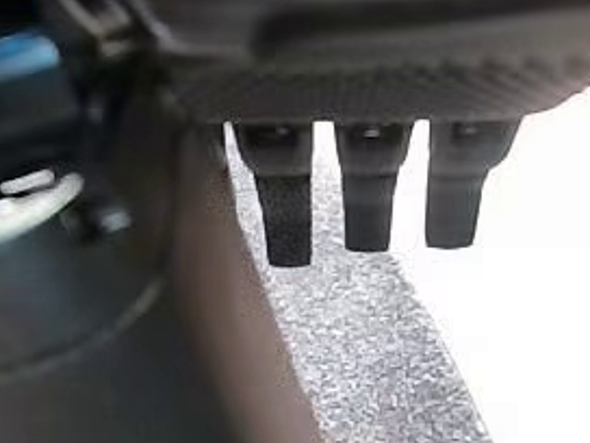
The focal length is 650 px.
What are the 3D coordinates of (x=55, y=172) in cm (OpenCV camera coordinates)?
(-1.8, -0.4, 5.1)

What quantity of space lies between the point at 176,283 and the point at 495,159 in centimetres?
8.6

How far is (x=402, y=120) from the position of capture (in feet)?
0.26

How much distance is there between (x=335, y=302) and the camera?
710 millimetres

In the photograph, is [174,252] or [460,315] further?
[460,315]

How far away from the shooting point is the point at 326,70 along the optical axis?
60mm

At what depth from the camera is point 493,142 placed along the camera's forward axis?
0.12m

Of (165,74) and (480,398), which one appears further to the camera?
(480,398)

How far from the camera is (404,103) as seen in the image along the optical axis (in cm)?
7.1

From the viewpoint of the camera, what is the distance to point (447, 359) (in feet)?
2.04

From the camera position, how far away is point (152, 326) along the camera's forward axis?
5.0cm

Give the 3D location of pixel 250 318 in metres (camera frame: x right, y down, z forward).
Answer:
(-0.004, 0.009, 0.062)

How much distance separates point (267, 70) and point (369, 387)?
59.8 centimetres

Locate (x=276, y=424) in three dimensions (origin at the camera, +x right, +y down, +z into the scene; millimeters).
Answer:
(-2, 20, 63)

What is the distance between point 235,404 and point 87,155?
2.5cm

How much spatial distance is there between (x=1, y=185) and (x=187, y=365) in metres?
0.02

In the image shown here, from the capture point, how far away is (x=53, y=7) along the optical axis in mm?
53

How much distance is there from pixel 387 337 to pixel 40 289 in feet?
2.08

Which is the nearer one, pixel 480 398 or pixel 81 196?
pixel 81 196

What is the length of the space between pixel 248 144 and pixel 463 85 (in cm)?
5.4

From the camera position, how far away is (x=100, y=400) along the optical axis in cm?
4.9
